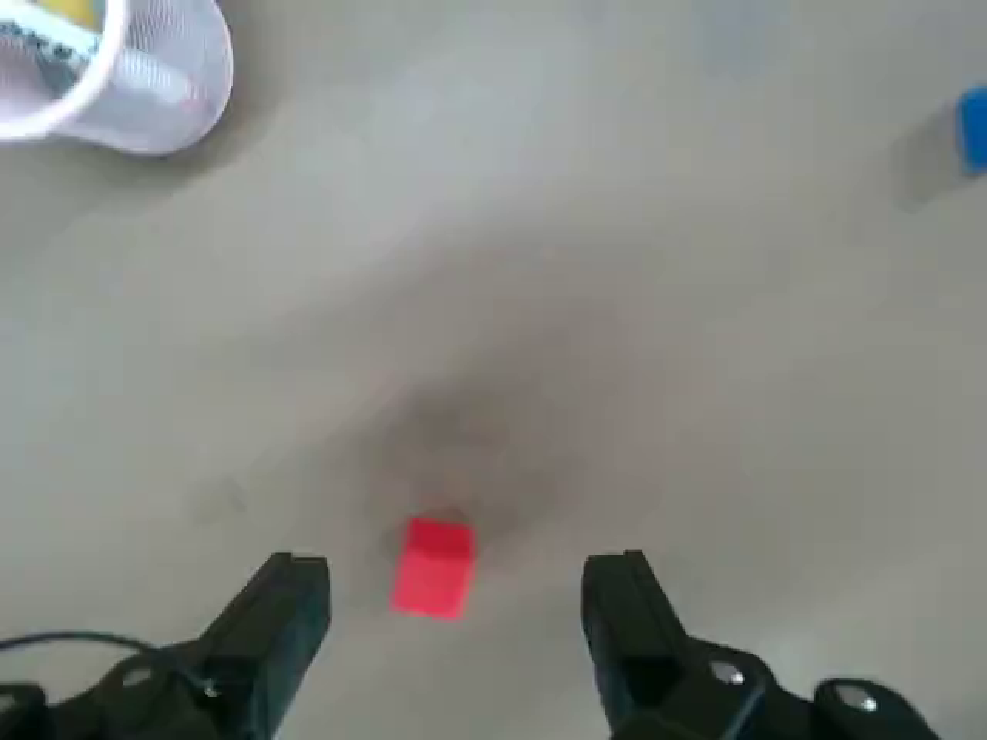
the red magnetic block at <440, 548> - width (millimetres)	37
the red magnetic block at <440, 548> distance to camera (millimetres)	310
